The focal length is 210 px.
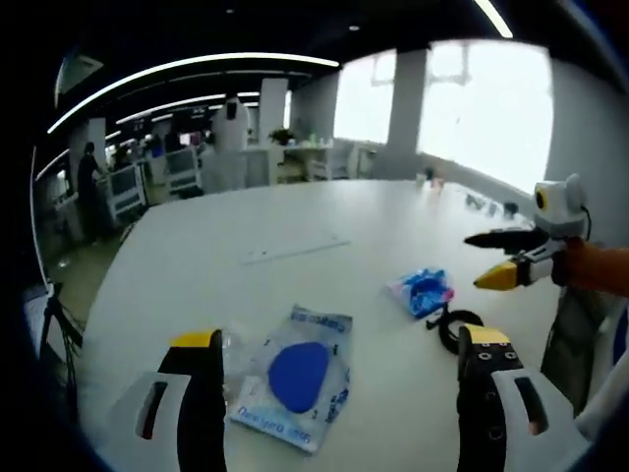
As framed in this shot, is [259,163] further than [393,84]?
No

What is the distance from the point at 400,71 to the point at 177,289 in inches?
139.89

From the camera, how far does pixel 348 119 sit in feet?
11.930

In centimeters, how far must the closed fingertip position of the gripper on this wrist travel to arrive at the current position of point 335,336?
19.4

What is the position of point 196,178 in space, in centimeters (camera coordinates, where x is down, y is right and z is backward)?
(-79.7, -172.5, -209.0)

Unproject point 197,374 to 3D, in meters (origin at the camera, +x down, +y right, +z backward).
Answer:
(0.052, -0.055, -0.057)

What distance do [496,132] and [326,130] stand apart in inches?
146.72

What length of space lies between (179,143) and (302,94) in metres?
4.212

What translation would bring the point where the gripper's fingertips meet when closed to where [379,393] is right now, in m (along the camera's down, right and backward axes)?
(0.155, 0.064, -0.102)

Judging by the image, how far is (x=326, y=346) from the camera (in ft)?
0.924

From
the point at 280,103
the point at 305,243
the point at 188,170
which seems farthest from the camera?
the point at 280,103

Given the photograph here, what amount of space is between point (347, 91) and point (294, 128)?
9.418 ft

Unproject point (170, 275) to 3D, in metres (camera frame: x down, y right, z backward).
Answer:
(0.077, -0.382, -0.371)

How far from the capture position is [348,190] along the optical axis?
1005 millimetres

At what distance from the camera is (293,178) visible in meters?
4.047

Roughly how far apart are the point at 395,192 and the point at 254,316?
957mm

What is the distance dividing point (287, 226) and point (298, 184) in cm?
47.4

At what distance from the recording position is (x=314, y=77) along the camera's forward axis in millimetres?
4161

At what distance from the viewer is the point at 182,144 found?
7.140 feet

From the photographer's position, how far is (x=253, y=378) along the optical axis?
0.711 feet

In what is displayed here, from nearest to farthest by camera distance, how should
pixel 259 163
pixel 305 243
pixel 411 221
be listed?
pixel 305 243 < pixel 411 221 < pixel 259 163

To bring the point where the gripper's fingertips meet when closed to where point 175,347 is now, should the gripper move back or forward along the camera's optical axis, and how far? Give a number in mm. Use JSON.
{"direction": "back", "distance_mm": 56}

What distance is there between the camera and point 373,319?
1.139ft

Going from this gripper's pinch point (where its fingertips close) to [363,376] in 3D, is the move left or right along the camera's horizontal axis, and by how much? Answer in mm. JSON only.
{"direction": "right", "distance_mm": 42}

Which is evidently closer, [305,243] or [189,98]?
[305,243]

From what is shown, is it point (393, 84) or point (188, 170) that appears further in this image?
point (393, 84)

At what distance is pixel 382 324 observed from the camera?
335mm
